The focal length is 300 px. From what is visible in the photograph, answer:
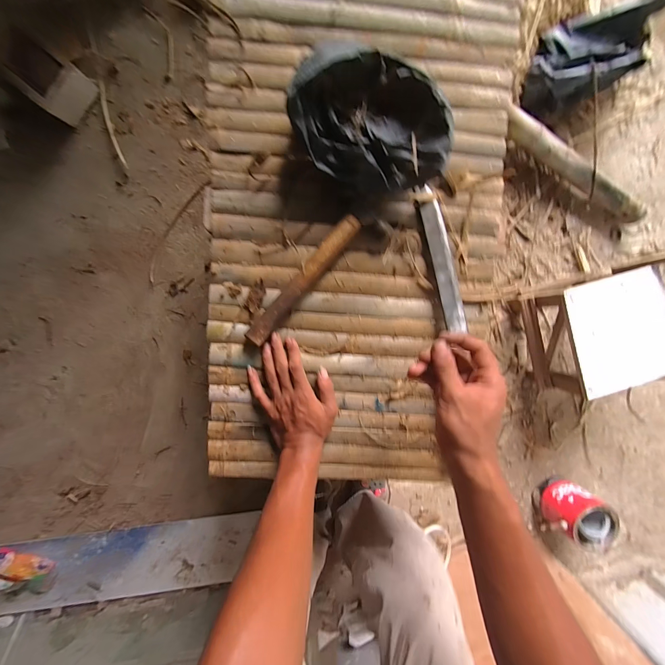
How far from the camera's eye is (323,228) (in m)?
0.41

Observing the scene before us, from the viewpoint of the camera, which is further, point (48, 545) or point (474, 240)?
point (48, 545)

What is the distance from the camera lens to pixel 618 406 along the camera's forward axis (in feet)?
3.34

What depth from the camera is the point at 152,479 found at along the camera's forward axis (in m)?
0.90

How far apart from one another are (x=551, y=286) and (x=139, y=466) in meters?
1.40

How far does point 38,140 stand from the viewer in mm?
784

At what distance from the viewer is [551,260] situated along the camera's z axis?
958 millimetres

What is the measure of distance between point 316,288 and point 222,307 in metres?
0.14

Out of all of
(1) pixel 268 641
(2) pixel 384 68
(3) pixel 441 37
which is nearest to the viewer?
(1) pixel 268 641

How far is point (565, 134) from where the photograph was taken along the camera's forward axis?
0.89 m

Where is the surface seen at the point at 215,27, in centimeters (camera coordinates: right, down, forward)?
(-14.9, -38.9, 38.1)

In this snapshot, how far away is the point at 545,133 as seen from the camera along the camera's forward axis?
0.82m

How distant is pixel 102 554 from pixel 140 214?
1014 mm

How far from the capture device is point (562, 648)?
242mm

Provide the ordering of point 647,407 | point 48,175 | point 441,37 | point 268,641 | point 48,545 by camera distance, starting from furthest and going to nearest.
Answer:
point 647,407, point 48,545, point 48,175, point 441,37, point 268,641

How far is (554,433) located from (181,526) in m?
1.25

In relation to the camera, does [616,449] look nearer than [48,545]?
No

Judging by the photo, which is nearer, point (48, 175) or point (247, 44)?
point (247, 44)

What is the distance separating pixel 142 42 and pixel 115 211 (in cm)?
44.2

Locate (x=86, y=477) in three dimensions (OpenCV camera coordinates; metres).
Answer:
(-0.732, 0.431, 0.886)

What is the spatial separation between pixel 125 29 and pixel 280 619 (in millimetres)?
1257

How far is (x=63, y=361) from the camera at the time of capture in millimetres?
860

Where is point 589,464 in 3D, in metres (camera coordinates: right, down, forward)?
(0.890, 0.457, 1.033)
